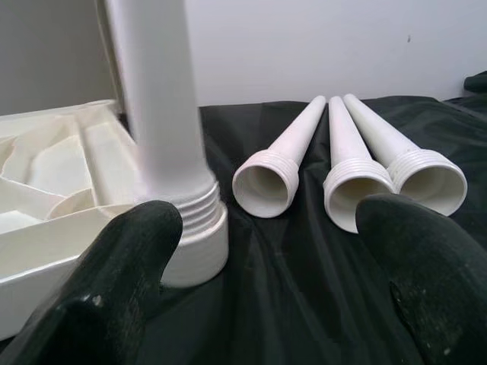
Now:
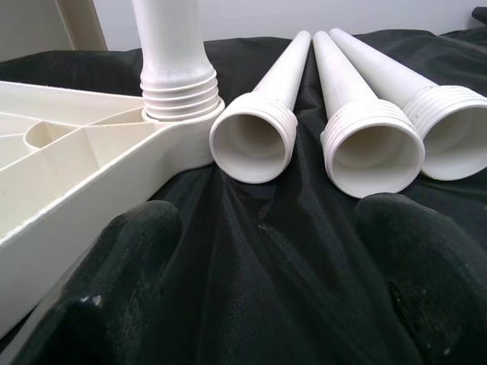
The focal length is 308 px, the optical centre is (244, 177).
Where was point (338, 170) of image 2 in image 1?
[336, 210]
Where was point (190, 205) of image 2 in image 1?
hidden
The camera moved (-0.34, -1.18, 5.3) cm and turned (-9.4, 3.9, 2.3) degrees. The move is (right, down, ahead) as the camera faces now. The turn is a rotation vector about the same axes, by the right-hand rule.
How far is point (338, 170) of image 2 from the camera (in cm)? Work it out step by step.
Match in image 1: (336, 210)
Lens distortion: small
Without the rotation = (336, 210) rotated by (9.4, -3.9, -2.3) degrees = (314, 156)
Disparity in x = 314 - 338 = -24 px
Pixels from centre = 314 - 244 = 70 px
Depth = (focal length · move right - pixels from centre · move ahead) / disparity = (308 · (-0.34) - 70 · 5.3) / (-24) = (-104.72 - 371) / (-24) = -475.72 / (-24) = 19.8 cm
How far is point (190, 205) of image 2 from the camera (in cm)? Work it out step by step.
Match in image 1: hidden, so can't triangulate
Estimated depth ≈ 18.9 cm
